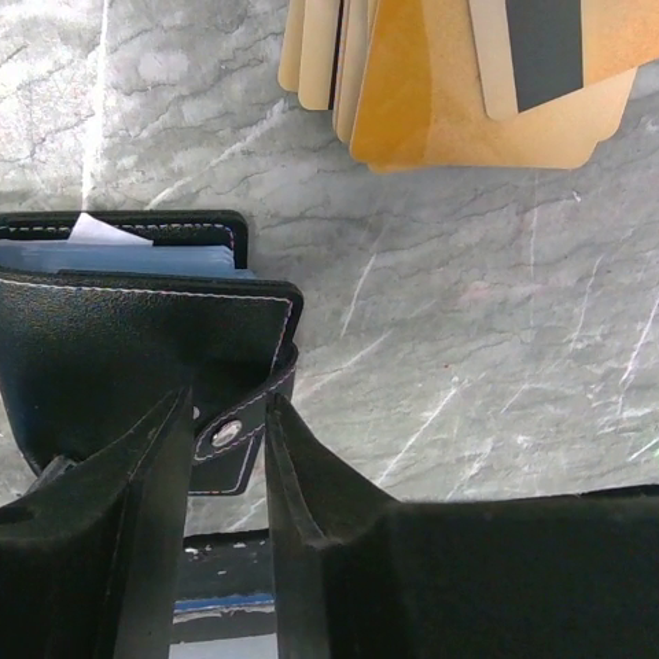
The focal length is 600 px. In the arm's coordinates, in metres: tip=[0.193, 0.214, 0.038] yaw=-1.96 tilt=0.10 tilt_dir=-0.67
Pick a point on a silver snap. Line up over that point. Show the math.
Silver snap: pixel (231, 429)
Spot straight below the gripper: (225, 357)
Gap right in the image: about 0.002 m
Gap up in the image: about -0.027 m
Image right, in the arm's axes = (cos(yaw), sin(yaw)) = (cos(-1.96), sin(-1.96)) = (-0.379, -0.925)
Image up, in the arm's axes = (-sin(yaw), cos(yaw)) = (0.925, -0.379)
Move = gap right * image right + gap up * image up = 0.002 * (-0.379, -0.925) + (-0.027) * (0.925, -0.379) = (-0.026, 0.008) m
Target = tip + move = (0.193, 0.214) + (-0.026, 0.008) = (0.167, 0.222) m
Length of the move = sqrt((-0.026)^2 + 0.008^2) = 0.027 m
Lined up already (within 0.02 m)? 0.027 >= 0.02, so no
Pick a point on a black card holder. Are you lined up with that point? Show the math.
Black card holder: pixel (102, 339)
Spot straight below the gripper: (225, 357)
Gap right in the image: about -0.031 m
Gap up in the image: about 0.009 m
Image right, in the arm's axes = (cos(yaw), sin(yaw)) = (cos(-1.96), sin(-1.96)) = (-0.379, -0.925)
Image up, in the arm's axes = (-sin(yaw), cos(yaw)) = (0.925, -0.379)
Move = gap right * image right + gap up * image up = -0.031 * (-0.379, -0.925) + 0.009 * (0.925, -0.379) = (0.020, 0.025) m
Target = tip + move = (0.193, 0.214) + (0.020, 0.025) = (0.213, 0.239) m
Length of the move = sqrt(0.020^2 + 0.025^2) = 0.032 m
Lined up (within 0.02 m)? 0.032 >= 0.02, so no
